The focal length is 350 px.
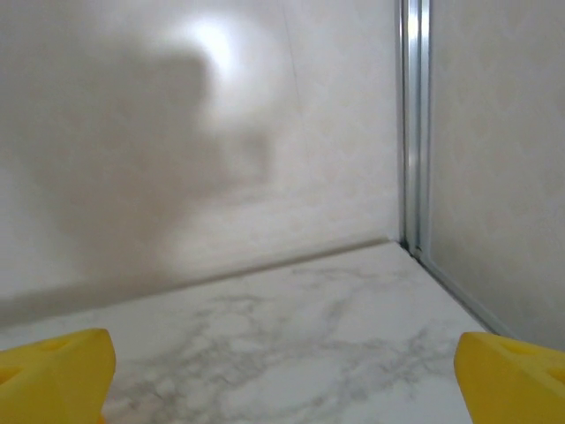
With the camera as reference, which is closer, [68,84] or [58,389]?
[58,389]

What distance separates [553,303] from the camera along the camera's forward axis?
33.7cm

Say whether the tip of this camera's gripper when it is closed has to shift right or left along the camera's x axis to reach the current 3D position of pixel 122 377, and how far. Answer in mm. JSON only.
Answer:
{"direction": "left", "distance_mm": 177}

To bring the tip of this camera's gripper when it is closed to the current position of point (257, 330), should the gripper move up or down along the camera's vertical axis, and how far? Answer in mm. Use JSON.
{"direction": "down", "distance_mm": 104}

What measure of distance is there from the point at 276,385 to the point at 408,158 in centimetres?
35.5

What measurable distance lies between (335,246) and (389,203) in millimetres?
110

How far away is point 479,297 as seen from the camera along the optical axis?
0.44 m

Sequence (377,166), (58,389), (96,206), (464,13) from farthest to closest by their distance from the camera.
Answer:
(377,166) → (96,206) → (464,13) → (58,389)

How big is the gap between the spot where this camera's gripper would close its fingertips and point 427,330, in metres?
0.34

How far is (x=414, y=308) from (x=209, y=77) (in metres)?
0.38

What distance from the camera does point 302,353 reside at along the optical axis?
376 mm

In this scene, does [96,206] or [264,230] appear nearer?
[96,206]

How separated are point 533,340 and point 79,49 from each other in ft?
1.93

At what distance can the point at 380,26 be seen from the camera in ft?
1.46

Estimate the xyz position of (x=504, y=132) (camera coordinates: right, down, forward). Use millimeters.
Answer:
(228, -84, 353)

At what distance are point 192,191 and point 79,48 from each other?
209mm

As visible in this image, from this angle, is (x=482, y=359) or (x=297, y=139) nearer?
(x=482, y=359)

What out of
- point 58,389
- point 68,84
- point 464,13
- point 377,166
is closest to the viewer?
point 58,389

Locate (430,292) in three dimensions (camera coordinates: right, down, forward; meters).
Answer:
(0.186, 0.098, 0.435)

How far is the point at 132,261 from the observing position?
50.6 cm

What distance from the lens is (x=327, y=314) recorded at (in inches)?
16.79

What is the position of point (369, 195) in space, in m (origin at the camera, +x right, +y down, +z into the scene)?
(0.137, -0.030, 0.546)

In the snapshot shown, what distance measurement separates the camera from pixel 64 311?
0.52 metres

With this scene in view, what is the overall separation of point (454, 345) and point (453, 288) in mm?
119

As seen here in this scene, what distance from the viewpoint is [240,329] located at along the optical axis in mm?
422

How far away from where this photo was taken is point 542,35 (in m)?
0.29

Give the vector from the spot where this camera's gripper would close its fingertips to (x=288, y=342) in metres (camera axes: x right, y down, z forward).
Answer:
(0.006, 0.108, 0.300)
